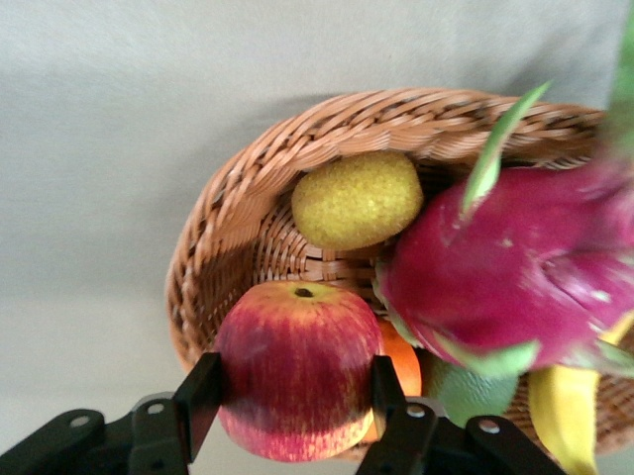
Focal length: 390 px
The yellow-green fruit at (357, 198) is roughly 4.4 cm across.
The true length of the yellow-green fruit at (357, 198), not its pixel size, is 6.3 cm.
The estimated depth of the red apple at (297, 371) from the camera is 13.1 cm.
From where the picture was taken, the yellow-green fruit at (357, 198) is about 17.4 cm away.
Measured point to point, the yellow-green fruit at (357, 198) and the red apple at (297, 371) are 8.1 cm apart.
